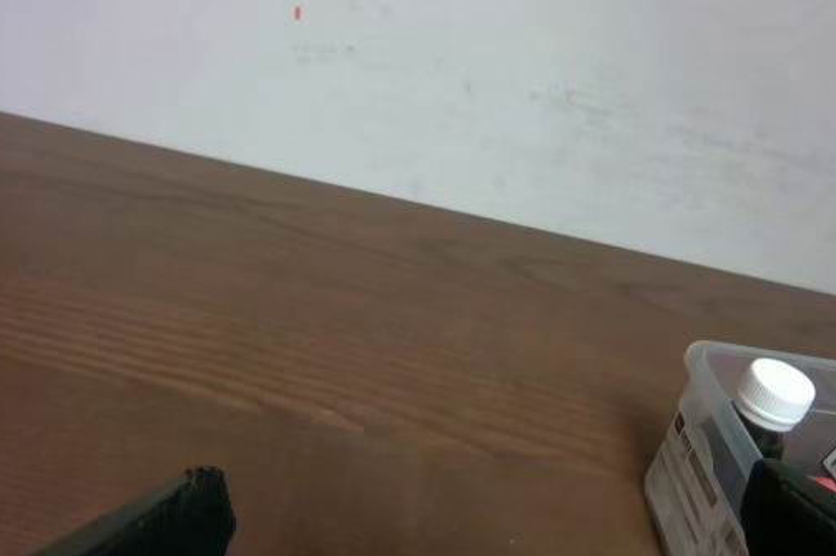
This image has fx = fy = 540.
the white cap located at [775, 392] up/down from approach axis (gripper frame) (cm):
down 7.2
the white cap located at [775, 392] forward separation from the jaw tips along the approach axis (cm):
12.9
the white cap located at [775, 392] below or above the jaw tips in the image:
above
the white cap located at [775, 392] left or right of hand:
right
